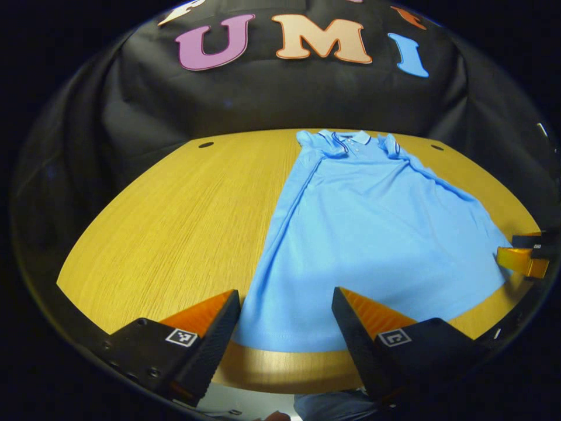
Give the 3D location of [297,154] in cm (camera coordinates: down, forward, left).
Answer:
(-13.8, 38.9, -3.5)

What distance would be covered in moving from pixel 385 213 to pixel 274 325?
19.4 cm

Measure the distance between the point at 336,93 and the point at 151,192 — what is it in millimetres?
637

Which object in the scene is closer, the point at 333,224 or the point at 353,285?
the point at 353,285

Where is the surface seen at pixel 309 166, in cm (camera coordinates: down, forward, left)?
(-8.8, 32.0, -5.1)

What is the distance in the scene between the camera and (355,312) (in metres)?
0.095

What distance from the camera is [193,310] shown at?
101 mm

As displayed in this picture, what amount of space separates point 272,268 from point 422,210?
0.732 feet

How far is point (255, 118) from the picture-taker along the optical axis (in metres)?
0.584

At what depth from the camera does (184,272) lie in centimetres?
16.7

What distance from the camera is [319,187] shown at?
26.7 cm

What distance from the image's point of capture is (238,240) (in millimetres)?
201

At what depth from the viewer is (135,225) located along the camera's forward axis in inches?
9.26

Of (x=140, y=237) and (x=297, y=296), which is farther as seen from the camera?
(x=140, y=237)

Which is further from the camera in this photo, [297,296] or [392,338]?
[297,296]

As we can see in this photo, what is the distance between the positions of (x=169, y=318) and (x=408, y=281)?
19.7 cm

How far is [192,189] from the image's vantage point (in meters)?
0.306

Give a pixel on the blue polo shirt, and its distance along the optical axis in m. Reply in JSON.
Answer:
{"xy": [376, 234], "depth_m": 0.186}
